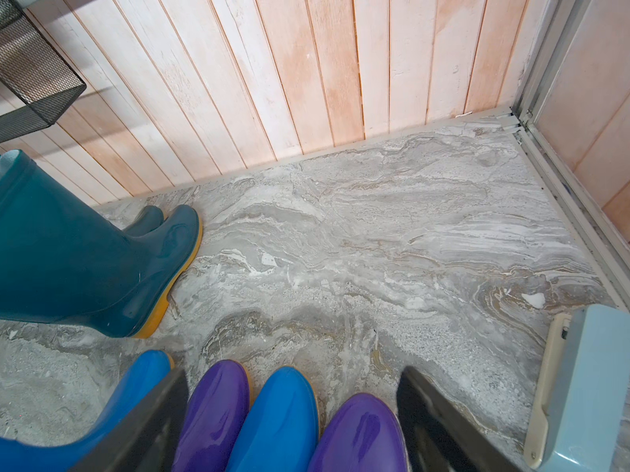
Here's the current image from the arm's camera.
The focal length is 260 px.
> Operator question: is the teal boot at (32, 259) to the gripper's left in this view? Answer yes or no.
Yes
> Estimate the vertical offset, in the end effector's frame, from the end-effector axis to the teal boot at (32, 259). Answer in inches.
Down 2.8 inches
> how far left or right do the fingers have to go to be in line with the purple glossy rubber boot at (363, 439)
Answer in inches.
Right 2.7 inches
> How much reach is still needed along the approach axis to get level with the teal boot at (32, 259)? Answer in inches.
About 7.5 inches
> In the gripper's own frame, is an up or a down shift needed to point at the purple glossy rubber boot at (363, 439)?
Down
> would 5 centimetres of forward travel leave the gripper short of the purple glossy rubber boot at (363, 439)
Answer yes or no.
Yes
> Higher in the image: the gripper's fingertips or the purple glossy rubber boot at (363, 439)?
The gripper's fingertips
